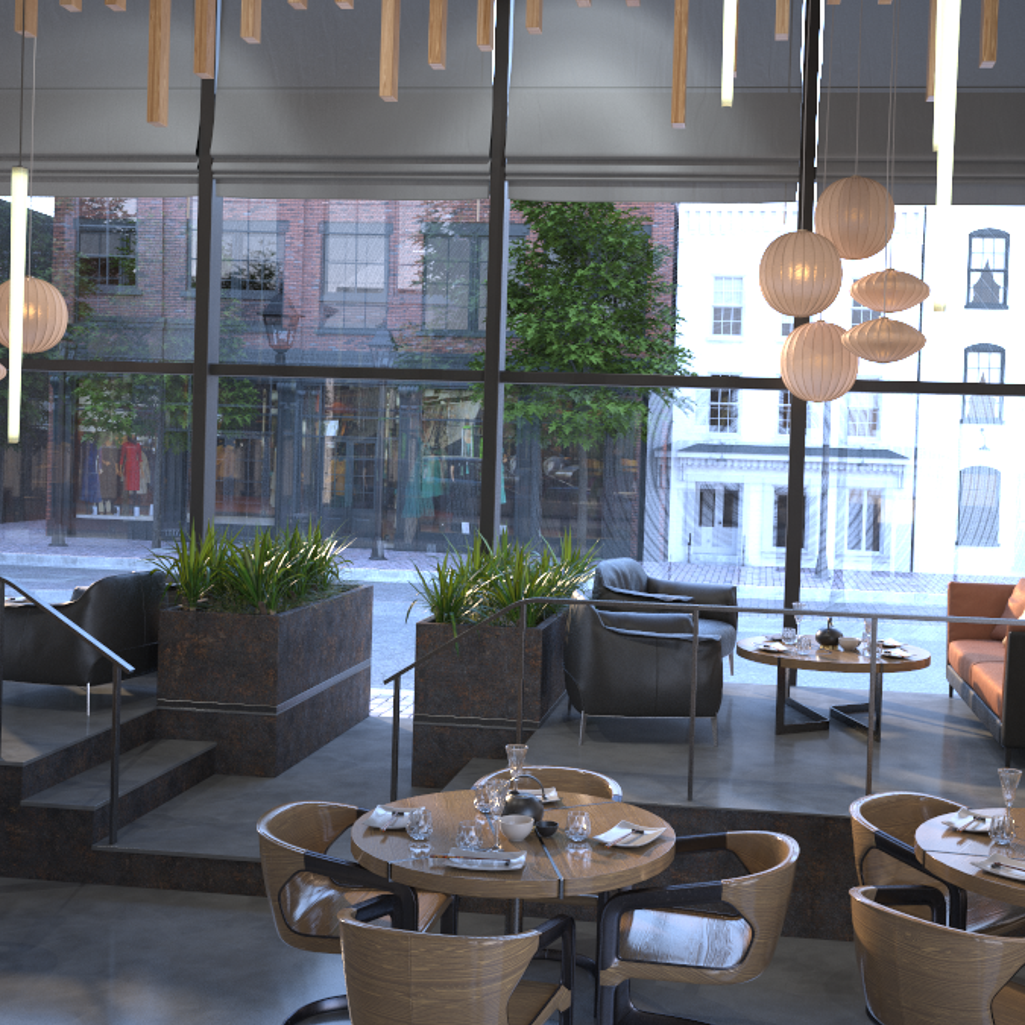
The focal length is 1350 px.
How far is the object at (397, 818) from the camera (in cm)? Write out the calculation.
Edge pixels: (368, 817), (421, 820)
Actual span ≈ 18.4 cm
Span in the image = √((421 − 368)² + (820 − 817)²) = 53 px
Depth = focal length × actual span / span in the image = 1350 × 18.4 / 53 = 468.7 cm
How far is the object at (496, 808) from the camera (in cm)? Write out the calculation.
Edge pixels: (499, 779), (494, 849)
Actual span ≈ 22.4 cm
Span in the image = √((499 − 494)² + (849 − 779)²) = 70 px
Depth = focal length × actual span / span in the image = 1350 × 22.4 / 70 = 432.0 cm
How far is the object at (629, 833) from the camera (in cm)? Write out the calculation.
Edge pixels: (594, 835), (659, 838)
Actual span ≈ 21.5 cm
Span in the image = √((659 − 594)² + (838 − 835)²) = 65 px
Depth = focal length × actual span / span in the image = 1350 × 21.5 / 65 = 446.5 cm
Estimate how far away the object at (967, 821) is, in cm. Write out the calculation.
Edge pixels: (935, 817), (991, 824)
Actual span ≈ 19.9 cm
Span in the image = √((991 − 935)² + (824 − 817)²) = 56 px
Depth = focal length × actual span / span in the image = 1350 × 19.9 / 56 = 479.7 cm
